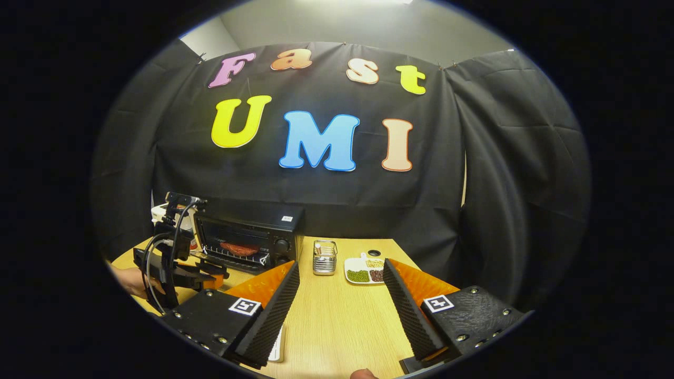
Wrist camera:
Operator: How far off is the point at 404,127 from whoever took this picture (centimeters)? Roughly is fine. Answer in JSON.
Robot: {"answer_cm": 74}
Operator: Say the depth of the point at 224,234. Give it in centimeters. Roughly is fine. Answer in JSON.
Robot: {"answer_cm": 44}
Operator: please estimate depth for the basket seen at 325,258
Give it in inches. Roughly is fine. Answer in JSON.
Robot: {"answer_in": 20}
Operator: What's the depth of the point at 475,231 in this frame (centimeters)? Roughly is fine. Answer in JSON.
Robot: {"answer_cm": 61}
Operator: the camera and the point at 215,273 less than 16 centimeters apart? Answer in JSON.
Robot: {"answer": false}
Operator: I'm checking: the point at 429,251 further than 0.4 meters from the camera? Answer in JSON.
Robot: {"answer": true}
